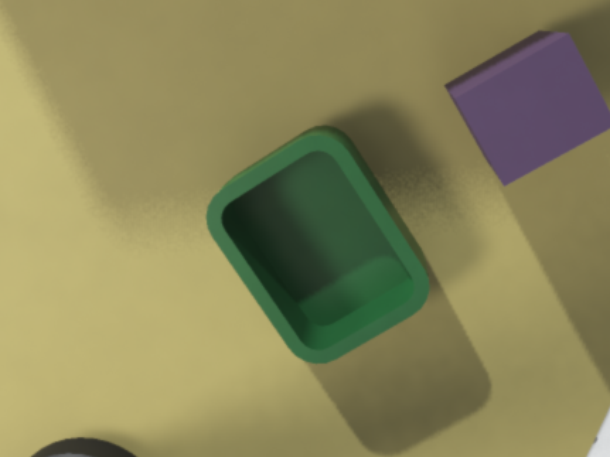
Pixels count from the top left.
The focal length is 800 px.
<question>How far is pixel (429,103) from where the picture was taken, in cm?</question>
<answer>39.0</answer>
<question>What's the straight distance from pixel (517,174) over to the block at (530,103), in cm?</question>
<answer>3.0</answer>
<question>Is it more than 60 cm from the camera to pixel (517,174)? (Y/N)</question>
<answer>N</answer>
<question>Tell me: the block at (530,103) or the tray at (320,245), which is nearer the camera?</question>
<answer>block</answer>
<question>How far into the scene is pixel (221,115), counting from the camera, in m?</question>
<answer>0.402</answer>
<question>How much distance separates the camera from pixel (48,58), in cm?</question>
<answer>40.3</answer>
